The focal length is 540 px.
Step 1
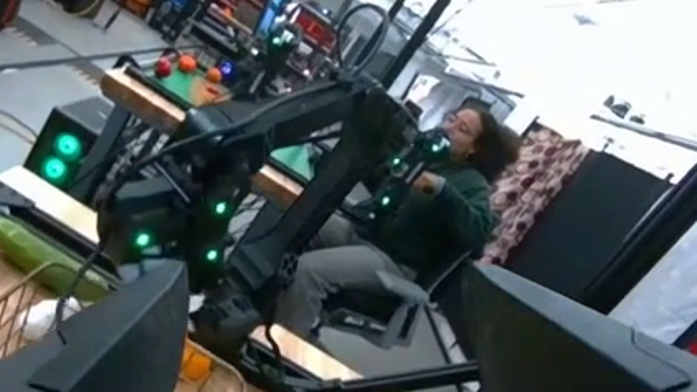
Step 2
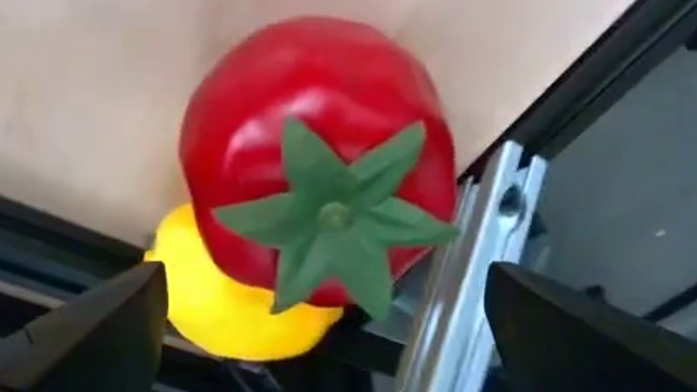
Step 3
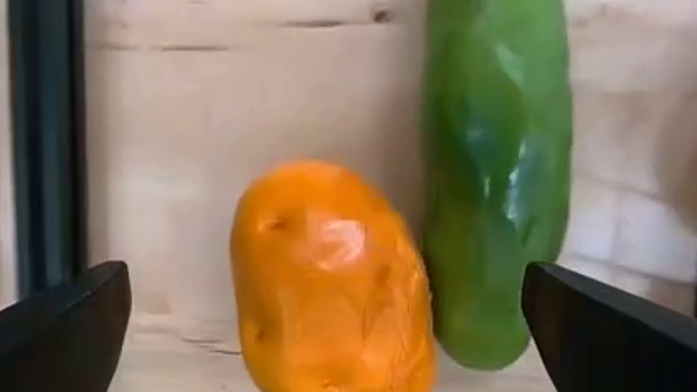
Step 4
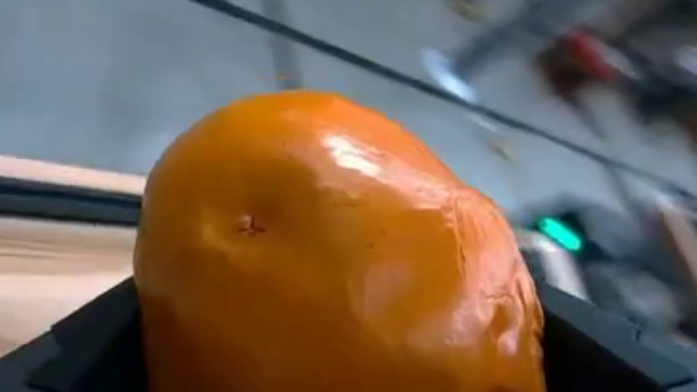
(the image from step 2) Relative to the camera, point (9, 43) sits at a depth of 14 centimeters.
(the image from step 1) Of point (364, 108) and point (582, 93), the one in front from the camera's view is point (364, 108).
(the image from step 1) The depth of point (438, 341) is 352 centimeters.
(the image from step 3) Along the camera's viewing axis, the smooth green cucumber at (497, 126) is 16 centimeters out.
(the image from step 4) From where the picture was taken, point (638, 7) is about 446 centimeters away.
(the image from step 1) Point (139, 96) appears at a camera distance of 158 centimeters.
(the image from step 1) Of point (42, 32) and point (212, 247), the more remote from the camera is point (42, 32).
